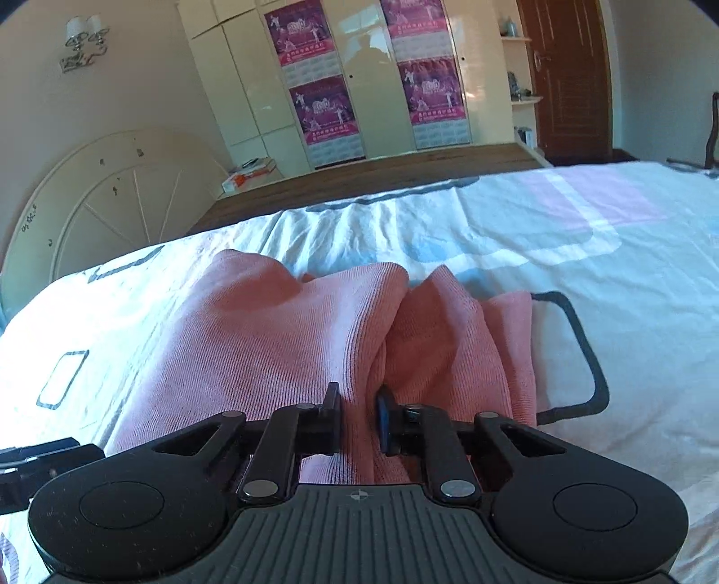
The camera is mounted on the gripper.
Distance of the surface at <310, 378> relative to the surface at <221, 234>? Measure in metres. 0.431 m.
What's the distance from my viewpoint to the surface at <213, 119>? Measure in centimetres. 202.1 cm.
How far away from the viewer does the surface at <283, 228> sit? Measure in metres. 0.433 m.
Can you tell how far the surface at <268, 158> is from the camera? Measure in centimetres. 224.4 cm.
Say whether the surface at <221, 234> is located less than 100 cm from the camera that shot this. Yes.
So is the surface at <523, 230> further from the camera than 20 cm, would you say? Yes.
